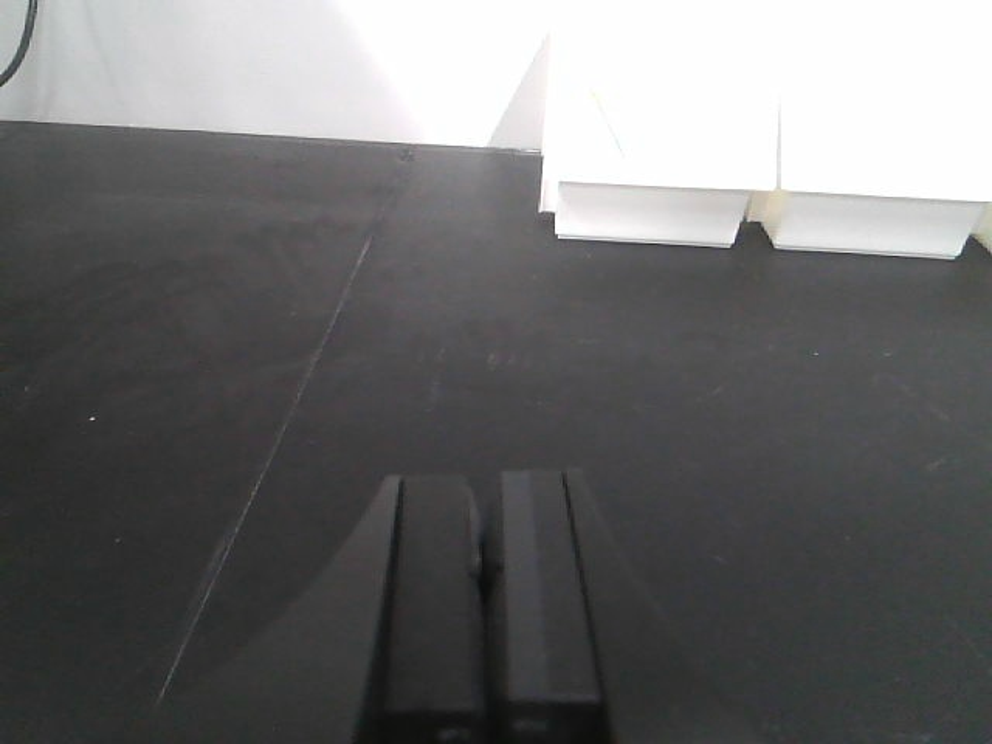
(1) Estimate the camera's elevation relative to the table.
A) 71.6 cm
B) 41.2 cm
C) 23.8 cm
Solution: C
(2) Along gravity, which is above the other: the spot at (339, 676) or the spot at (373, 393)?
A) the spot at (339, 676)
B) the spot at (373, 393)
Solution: A
